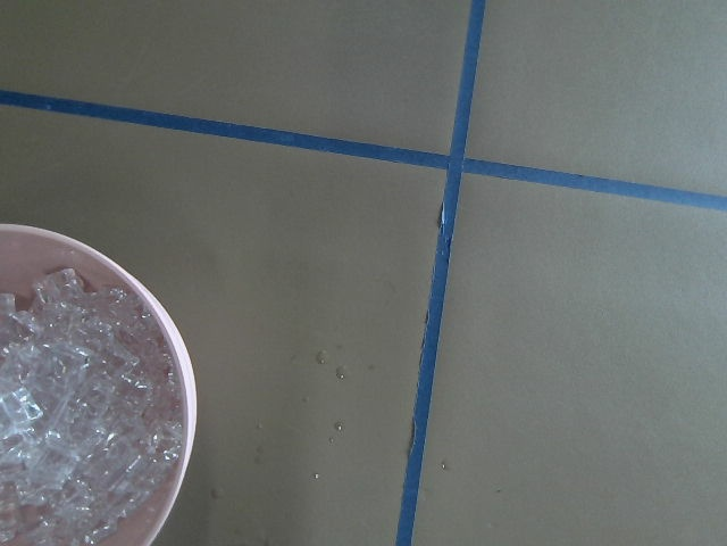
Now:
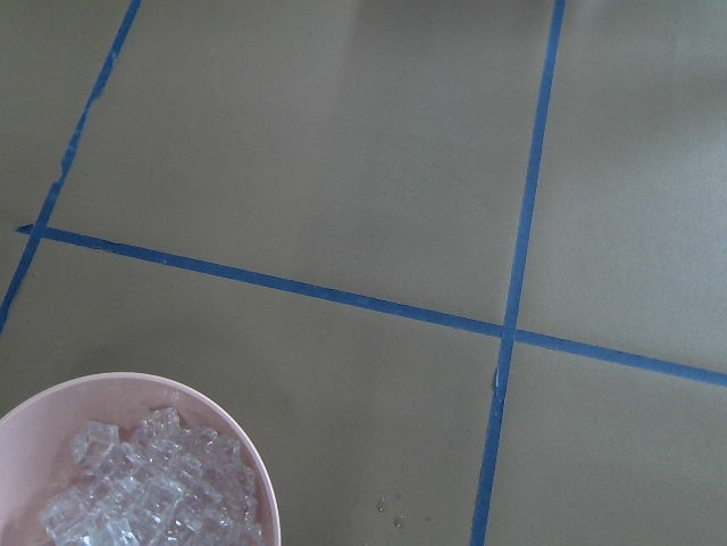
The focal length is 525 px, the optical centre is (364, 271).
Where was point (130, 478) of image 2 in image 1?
[30, 347]
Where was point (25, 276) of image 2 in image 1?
out of view
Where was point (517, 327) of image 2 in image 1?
[465, 156]
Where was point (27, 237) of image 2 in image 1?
out of view
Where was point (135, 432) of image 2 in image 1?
[35, 300]
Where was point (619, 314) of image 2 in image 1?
[582, 133]
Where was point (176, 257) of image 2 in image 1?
[61, 101]
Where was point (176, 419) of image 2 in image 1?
[76, 281]
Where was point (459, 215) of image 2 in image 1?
[395, 27]
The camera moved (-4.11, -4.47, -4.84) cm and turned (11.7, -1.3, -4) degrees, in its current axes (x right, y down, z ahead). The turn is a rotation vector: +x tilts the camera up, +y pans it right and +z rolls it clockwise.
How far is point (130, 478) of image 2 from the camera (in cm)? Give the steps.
Same point in image 1: (30, 347)
Lens distortion: small
Without the rotation = (30, 347) rotated by (-11.7, 1.3, 4) degrees = (23, 435)
Disparity in x = 23 - 130 = -107 px
Pixels from centre = 23 - 364 = -341 px
Depth = (focal length * move right - pixels from centre * move ahead) / disparity = (525 * (-4.11) - (-341) * (-4.84)) / (-107) = (-2157.75 - 1650.44) / (-107) = -3808.19 / (-107) = 35.6 cm
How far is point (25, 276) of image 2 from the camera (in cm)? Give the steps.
Same point in image 1: out of view, so can't triangulate
Estimated depth ~ 43.5 cm
